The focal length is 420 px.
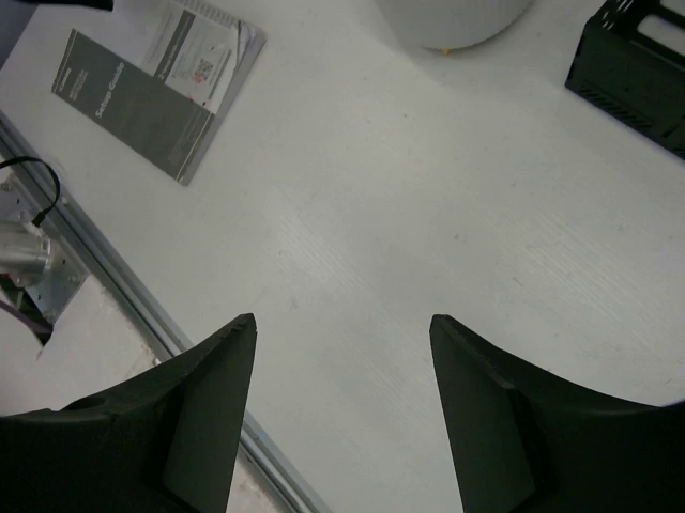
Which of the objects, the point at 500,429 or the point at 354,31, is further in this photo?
the point at 354,31

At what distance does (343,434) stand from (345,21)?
40.0 cm

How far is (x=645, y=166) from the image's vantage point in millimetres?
322

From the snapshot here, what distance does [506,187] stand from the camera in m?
0.356

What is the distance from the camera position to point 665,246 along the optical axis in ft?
1.035

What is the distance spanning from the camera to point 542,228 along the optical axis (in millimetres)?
345

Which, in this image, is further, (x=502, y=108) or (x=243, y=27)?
(x=243, y=27)

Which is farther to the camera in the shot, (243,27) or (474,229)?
(243,27)

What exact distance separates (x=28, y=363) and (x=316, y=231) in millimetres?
426

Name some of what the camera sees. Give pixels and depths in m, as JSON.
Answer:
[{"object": "booklet", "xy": [161, 86], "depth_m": 0.477}, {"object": "bare desk", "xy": [406, 235], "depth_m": 0.382}]

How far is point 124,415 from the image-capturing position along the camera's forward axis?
0.063 meters

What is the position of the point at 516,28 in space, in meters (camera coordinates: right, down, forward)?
(0.145, -0.200, 0.360)

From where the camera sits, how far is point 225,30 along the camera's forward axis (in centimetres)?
45.0

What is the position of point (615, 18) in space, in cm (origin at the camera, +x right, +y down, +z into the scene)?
(18.6, -16.7, 28.9)

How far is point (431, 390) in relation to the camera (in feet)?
1.204

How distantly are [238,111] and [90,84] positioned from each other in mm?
221

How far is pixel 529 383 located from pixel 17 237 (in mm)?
592

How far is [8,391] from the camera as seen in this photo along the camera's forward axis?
539mm
